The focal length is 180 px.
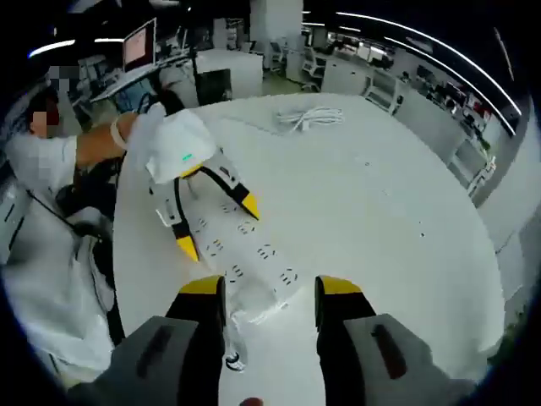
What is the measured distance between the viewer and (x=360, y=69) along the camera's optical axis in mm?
1787

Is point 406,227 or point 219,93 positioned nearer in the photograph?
point 406,227

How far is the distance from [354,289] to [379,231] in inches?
10.59

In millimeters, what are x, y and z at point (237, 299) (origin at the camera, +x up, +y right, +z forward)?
(-129, -43, 211)

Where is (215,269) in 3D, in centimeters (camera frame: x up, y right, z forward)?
(-9.4, -7.7, 23.3)

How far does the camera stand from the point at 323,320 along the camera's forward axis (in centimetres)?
6.5

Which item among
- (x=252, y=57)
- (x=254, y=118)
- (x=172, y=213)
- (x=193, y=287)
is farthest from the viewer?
(x=252, y=57)

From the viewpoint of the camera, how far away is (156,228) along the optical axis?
26.6 cm

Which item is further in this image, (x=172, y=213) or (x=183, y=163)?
(x=172, y=213)

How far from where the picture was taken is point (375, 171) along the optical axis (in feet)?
1.313

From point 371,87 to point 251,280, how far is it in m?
2.705

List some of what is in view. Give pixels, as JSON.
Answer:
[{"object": "coiled cord", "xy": [311, 118]}]

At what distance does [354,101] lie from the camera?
744mm

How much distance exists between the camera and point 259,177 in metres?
0.355

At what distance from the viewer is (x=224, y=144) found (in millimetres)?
420

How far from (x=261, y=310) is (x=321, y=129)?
49.7 cm

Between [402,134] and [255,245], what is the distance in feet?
2.532

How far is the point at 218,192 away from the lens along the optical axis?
320 mm
